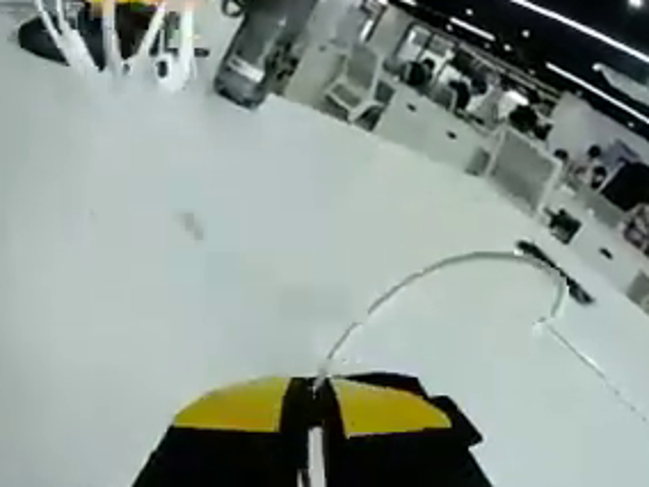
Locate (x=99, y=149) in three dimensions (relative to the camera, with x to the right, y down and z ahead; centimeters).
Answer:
(-14.4, -5.7, 28.1)

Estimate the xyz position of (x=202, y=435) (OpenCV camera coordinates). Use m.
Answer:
(-0.024, 0.039, 0.089)

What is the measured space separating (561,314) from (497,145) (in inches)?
87.07

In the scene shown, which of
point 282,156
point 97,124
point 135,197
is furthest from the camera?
point 282,156

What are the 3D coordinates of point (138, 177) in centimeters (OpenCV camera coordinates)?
(-11.5, -3.9, 28.1)

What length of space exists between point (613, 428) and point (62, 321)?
15.27 inches

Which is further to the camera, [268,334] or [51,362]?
[268,334]

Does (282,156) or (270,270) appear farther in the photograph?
(282,156)

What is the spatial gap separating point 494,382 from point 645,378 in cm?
34.9

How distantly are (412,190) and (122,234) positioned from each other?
482 mm

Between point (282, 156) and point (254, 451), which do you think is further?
point (282, 156)

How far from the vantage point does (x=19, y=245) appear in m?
0.17

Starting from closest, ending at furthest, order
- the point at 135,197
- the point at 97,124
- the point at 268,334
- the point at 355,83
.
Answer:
1. the point at 268,334
2. the point at 135,197
3. the point at 97,124
4. the point at 355,83

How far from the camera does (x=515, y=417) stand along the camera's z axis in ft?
0.89

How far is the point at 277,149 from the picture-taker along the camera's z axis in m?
0.49

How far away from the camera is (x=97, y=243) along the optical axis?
20.7 centimetres

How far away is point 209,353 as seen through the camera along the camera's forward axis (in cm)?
19.3

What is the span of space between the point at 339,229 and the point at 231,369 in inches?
8.31

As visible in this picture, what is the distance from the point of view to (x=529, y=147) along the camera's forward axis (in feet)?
7.70

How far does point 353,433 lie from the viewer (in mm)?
91

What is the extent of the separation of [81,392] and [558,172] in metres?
2.46

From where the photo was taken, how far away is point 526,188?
2348 millimetres

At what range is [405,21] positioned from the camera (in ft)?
16.51
